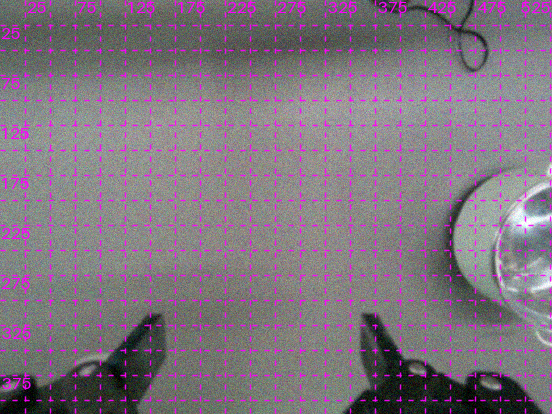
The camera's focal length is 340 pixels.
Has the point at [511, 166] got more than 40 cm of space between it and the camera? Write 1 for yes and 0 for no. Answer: 1
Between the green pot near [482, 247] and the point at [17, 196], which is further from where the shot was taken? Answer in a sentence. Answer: Of the point at [17, 196] and the green pot near [482, 247], the more distant from the viewpoint is the point at [17, 196].
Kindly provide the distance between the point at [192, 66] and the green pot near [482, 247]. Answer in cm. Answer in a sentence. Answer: The direct distance between the point at [192, 66] and the green pot near [482, 247] works out to 56.3 cm.
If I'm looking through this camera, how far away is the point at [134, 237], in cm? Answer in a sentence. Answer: The camera is separated from the point at [134, 237] by 62.2 cm.
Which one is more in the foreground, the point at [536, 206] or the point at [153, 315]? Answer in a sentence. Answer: In this photo, of the point at [536, 206] and the point at [153, 315], the one closer to the camera is the point at [536, 206].
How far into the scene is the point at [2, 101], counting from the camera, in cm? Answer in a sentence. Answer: From where the picture was taken, the point at [2, 101] is about 58.9 cm away.
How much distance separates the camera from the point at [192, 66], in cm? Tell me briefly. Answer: The depth of the point at [192, 66] is 58.1 cm.
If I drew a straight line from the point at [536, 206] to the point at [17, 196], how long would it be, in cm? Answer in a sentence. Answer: distance from the point at [536, 206] to the point at [17, 196] is roughly 91.5 cm
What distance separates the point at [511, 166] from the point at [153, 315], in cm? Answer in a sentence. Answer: In the real scene, the point at [511, 166] and the point at [153, 315] are separated by 72.5 cm, point to point.
